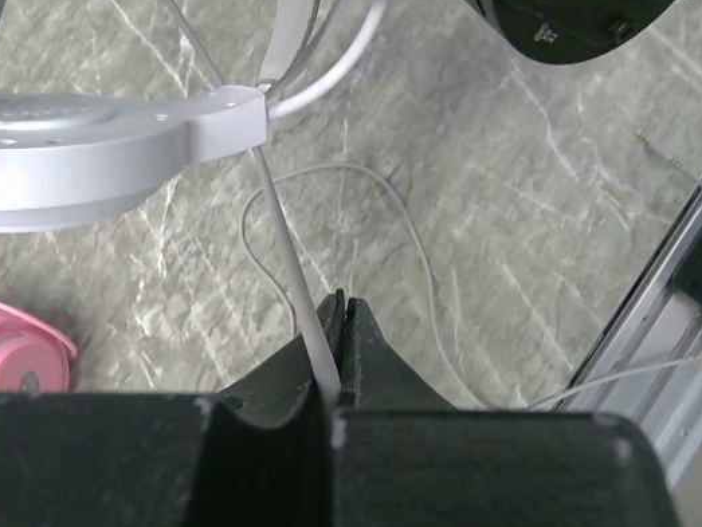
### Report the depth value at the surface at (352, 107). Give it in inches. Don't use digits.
eighteen inches

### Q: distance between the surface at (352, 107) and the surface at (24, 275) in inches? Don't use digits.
twelve inches

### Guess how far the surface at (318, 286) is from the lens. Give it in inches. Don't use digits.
seventeen inches

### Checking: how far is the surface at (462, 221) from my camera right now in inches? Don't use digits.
seventeen inches

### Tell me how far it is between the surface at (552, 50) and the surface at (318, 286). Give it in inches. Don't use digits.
twelve inches

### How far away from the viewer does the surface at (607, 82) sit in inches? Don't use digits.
seventeen inches

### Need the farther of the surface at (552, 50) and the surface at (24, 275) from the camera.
the surface at (24, 275)

